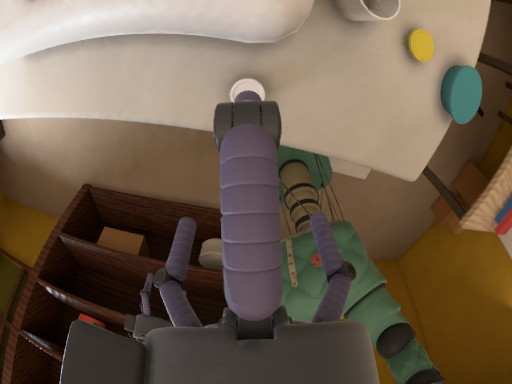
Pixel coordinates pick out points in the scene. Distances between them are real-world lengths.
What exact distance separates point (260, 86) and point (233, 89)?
0.046 m

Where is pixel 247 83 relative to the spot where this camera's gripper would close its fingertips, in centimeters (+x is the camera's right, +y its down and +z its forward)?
(-1.1, -18.1, 17.5)

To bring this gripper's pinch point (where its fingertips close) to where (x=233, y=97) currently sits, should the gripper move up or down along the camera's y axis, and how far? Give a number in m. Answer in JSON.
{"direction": "up", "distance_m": 0.161}

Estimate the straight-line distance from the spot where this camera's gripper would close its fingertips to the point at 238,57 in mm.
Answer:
297

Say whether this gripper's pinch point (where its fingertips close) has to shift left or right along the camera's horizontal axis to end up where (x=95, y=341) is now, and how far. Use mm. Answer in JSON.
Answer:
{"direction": "left", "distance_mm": 36}

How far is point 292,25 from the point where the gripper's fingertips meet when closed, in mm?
175

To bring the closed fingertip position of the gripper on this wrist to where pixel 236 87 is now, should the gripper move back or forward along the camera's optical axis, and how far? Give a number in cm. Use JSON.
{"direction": "forward", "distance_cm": 17.8}

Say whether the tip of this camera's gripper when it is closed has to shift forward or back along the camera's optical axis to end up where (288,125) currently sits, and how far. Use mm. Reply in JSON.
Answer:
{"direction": "forward", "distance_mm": 268}

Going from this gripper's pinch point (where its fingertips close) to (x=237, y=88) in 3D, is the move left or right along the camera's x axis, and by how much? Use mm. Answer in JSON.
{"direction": "left", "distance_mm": 28}

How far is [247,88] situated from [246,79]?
0.055ft

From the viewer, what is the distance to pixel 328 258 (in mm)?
118

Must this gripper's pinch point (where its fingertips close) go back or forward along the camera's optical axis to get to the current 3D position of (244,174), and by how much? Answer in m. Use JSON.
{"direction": "back", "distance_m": 0.091}

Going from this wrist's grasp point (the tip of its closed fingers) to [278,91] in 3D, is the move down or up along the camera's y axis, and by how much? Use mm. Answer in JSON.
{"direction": "up", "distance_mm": 190}

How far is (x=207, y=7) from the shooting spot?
0.128 metres

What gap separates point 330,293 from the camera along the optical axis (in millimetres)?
97

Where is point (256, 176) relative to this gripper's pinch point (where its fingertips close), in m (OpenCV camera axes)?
(0.003, -0.002, -0.091)

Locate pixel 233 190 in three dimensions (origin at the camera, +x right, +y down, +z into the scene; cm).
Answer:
(-0.5, 0.0, 4.2)

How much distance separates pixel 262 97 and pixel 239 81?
0.049m

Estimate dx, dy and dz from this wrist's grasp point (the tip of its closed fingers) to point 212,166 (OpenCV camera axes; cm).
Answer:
(-29.4, -17.3, 122.5)

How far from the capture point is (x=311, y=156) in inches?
43.44
